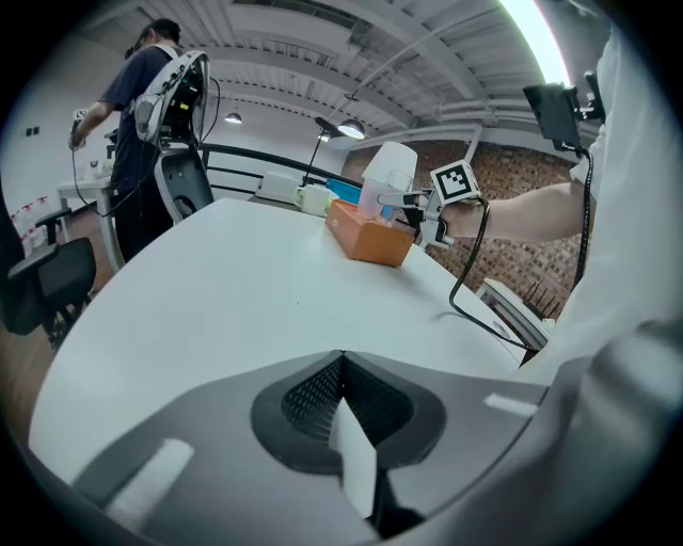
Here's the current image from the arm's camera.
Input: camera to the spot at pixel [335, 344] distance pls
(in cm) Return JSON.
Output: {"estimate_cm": 14.5}
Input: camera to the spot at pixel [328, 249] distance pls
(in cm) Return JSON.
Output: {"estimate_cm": 33.2}
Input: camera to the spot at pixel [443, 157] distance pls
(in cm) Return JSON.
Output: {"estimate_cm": 215.9}
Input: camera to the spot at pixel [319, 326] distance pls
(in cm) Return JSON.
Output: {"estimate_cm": 15.7}
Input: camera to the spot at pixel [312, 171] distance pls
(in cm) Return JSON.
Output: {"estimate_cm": 144.5}
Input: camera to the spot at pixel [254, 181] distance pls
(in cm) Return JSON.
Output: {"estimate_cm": 332.0}
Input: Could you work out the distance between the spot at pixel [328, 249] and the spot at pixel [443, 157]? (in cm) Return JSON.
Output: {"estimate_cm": 321.2}
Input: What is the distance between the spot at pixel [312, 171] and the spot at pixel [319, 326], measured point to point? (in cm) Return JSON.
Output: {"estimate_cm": 170.0}
